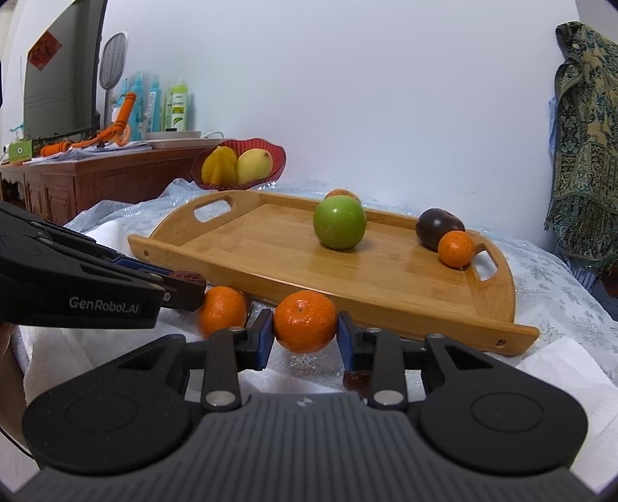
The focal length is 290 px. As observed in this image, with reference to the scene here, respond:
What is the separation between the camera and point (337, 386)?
15.5 cm

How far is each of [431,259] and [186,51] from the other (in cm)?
104.8

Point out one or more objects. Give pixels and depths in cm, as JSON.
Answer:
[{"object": "mandarin", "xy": [305, 327], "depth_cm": 12.6}]

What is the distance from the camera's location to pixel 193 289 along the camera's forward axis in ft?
0.560

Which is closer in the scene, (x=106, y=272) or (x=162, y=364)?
(x=162, y=364)

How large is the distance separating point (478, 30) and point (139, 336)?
90.8 cm

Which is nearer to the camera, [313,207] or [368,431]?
[368,431]

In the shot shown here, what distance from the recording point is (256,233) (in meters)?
0.341

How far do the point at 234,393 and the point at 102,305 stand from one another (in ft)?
0.203

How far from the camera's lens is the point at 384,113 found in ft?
2.205

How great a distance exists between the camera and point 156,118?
0.695 meters

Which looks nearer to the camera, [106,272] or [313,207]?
[106,272]

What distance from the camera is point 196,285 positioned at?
0.174m

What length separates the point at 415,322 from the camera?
0.600ft

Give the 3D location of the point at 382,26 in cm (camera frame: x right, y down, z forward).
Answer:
(20.5, -59.1, 58.4)

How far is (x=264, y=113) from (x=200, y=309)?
29.56 inches

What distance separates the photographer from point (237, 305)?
0.179 metres

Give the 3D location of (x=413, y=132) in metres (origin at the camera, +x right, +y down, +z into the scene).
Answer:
(0.274, -0.292, 0.660)
